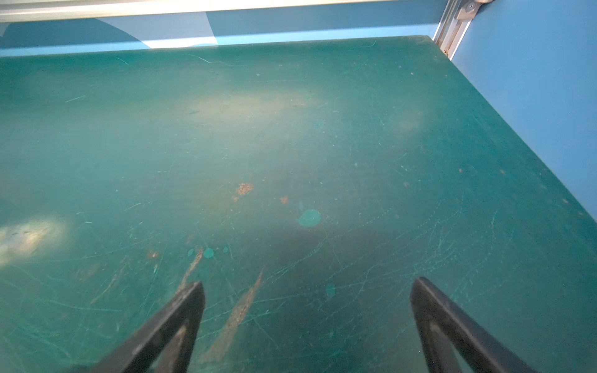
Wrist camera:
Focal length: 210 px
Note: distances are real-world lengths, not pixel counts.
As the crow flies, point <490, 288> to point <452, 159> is 11.8 cm.
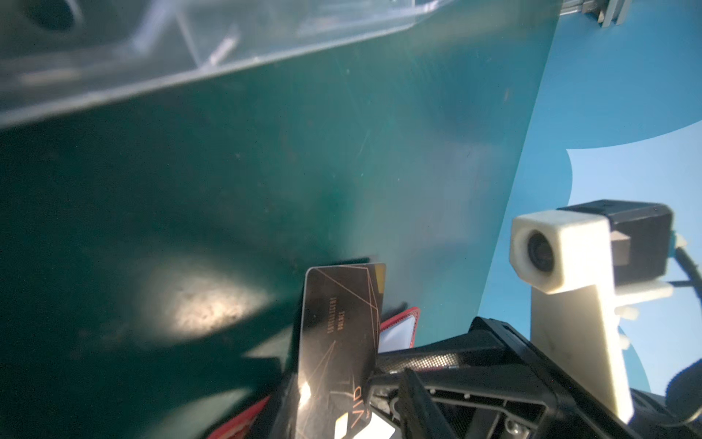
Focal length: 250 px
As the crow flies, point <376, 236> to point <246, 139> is 7.9 cm.
